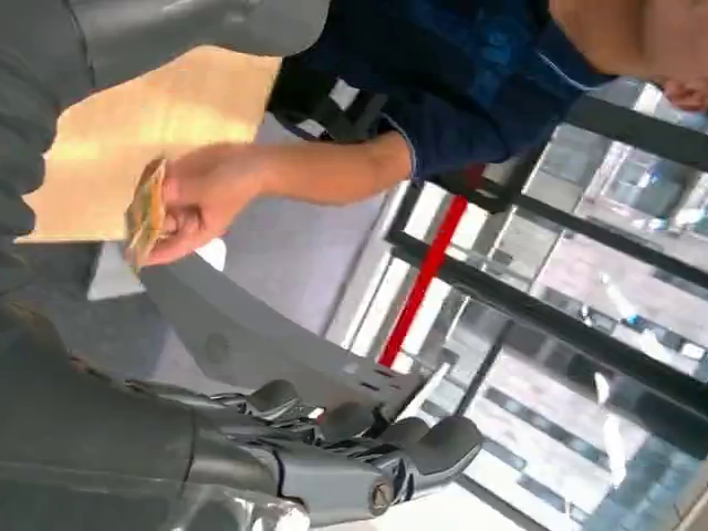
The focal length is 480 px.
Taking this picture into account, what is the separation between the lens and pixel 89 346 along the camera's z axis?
5.339 ft

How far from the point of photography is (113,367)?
5.925 ft

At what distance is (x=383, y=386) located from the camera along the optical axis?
1185mm

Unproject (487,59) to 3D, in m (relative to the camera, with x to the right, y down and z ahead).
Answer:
(0.161, -0.251, 0.591)

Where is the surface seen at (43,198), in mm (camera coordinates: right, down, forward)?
(-259, -56, 382)

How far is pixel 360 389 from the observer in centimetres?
114.9

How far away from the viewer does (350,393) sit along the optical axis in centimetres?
114.3

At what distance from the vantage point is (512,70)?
0.599 metres

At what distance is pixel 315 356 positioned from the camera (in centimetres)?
121.1

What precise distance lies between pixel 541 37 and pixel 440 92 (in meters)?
0.129

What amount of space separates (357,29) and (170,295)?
939 mm

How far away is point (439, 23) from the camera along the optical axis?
58.6 centimetres

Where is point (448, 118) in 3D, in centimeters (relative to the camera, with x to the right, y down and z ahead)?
(12.1, -19.0, 62.9)

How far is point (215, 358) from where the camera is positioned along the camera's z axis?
1.295m
